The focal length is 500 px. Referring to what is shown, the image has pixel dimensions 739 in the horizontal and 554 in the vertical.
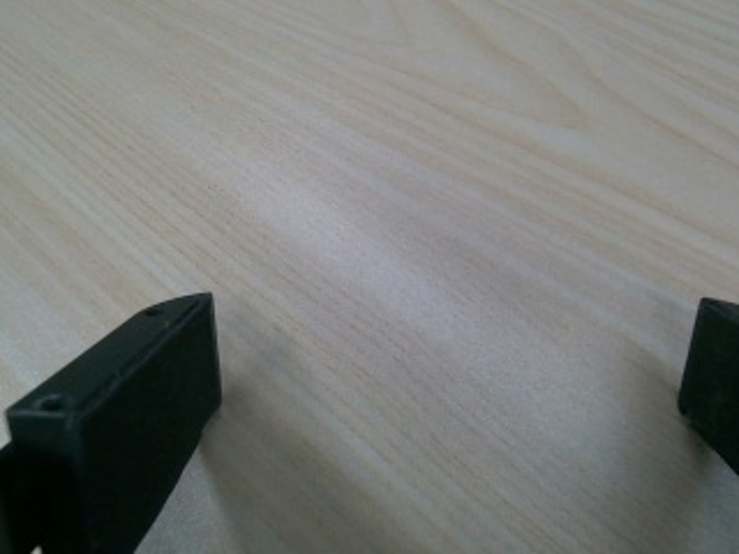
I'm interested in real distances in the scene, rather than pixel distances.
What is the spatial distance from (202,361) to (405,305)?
0.152 ft

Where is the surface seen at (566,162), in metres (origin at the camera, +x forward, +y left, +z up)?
(0.123, -0.050, 0.029)

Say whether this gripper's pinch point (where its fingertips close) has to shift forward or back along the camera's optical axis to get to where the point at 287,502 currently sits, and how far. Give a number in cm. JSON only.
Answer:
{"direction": "back", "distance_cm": 2.0}

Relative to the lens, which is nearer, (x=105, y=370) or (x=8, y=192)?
(x=105, y=370)

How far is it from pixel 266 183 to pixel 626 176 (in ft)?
0.292

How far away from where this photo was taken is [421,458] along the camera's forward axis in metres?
0.094

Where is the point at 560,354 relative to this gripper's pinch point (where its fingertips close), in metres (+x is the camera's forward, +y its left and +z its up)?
(-0.011, -0.024, -0.007)

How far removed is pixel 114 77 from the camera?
0.476 feet

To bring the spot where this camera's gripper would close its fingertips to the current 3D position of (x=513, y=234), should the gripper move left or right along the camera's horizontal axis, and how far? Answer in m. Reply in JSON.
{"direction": "right", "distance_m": 0.018}

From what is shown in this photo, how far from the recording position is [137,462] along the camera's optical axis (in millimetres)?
60

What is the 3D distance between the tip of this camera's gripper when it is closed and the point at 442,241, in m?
0.017

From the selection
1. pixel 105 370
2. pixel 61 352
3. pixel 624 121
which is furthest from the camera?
pixel 624 121

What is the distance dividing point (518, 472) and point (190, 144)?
4.33 inches

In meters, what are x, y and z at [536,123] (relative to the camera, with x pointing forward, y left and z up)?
(0.129, -0.044, 0.040)

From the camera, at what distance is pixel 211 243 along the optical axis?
11.8cm

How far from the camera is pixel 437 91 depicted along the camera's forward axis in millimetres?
136

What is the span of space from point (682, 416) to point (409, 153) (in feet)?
0.276

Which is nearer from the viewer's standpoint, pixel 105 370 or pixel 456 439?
pixel 105 370

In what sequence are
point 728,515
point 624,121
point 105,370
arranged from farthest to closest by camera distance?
point 624,121
point 728,515
point 105,370

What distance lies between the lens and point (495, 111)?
5.18 inches

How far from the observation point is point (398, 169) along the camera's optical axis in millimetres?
125

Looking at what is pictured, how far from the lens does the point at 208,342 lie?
7.8 cm

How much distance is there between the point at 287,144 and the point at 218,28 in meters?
0.052

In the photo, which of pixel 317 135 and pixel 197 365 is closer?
pixel 197 365

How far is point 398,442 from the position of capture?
9.5 cm

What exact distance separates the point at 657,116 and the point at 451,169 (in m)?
0.058

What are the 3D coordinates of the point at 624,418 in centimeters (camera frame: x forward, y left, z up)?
(9.4, -5.0, -2.8)
